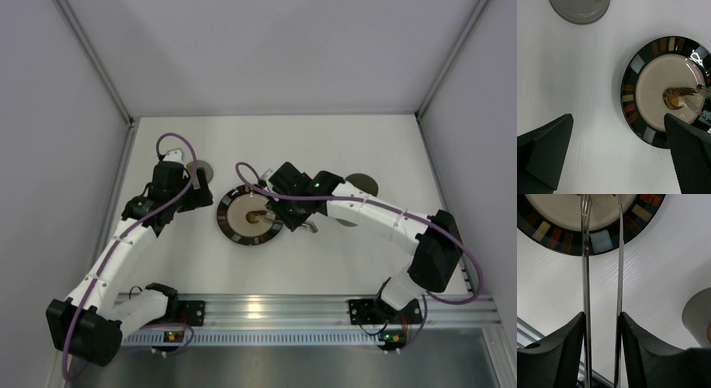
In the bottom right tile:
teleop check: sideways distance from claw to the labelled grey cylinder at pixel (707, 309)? right: 0.163 metres
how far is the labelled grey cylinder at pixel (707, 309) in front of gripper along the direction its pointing 0.057 metres
